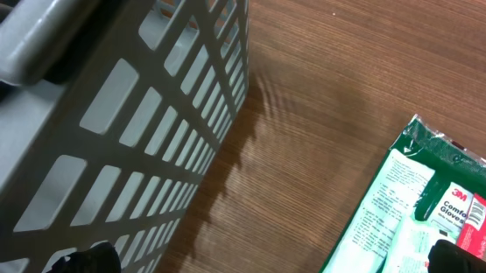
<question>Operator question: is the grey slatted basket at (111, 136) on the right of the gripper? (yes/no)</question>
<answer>No</answer>
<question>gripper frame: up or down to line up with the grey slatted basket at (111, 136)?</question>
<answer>up</answer>
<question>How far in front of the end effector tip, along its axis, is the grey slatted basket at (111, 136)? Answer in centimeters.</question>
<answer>4.3</answer>
